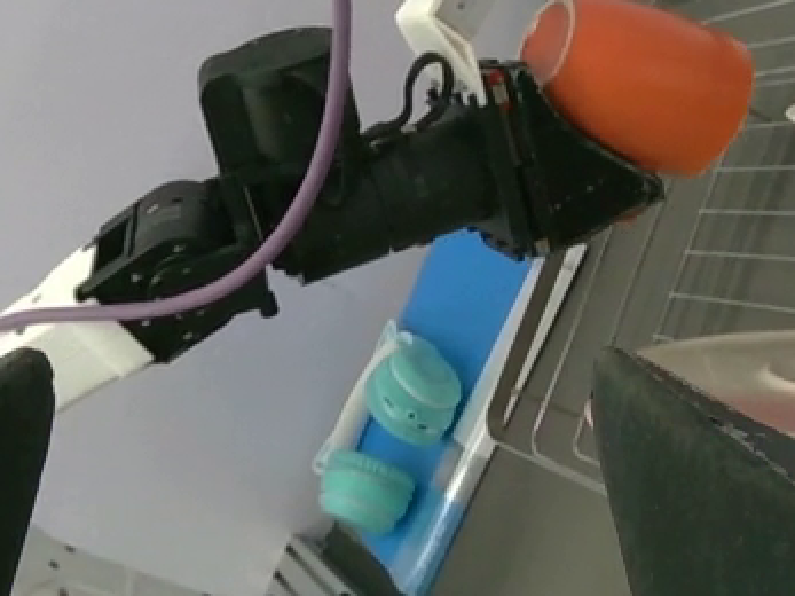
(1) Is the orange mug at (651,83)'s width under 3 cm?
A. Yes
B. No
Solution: B
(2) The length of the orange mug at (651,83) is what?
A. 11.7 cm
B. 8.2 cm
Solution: A
